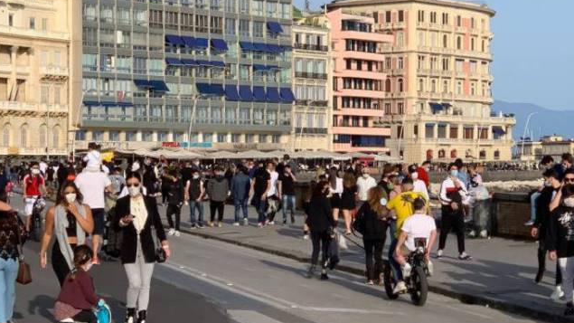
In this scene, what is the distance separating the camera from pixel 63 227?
13803mm

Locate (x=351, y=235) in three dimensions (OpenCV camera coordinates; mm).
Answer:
(1518, 1754, 29413)

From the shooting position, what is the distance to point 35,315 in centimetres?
1475

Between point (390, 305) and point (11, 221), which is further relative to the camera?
point (390, 305)

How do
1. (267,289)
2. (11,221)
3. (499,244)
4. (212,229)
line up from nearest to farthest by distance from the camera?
(11,221)
(267,289)
(499,244)
(212,229)

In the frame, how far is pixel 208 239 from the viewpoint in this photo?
30.5m

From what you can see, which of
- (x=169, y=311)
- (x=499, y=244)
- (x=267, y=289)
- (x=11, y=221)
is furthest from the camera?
(x=499, y=244)

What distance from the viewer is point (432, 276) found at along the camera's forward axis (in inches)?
783

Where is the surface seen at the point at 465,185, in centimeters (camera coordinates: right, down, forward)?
(371, 49, 2594)

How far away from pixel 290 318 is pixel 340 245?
839cm

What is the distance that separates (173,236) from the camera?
3100 cm

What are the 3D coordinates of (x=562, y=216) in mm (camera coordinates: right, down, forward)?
(3426, 685, 15474)

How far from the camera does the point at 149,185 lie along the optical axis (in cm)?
2934

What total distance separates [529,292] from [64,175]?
15.7 metres

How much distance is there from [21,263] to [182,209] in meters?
30.7

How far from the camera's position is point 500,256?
920 inches

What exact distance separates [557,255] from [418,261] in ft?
6.06

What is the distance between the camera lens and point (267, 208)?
36.8 m

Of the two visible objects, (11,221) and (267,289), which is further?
(267,289)

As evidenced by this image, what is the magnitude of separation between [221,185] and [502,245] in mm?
9545

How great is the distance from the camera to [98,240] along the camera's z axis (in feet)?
52.1

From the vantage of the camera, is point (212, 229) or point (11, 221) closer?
point (11, 221)

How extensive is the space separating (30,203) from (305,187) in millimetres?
12231
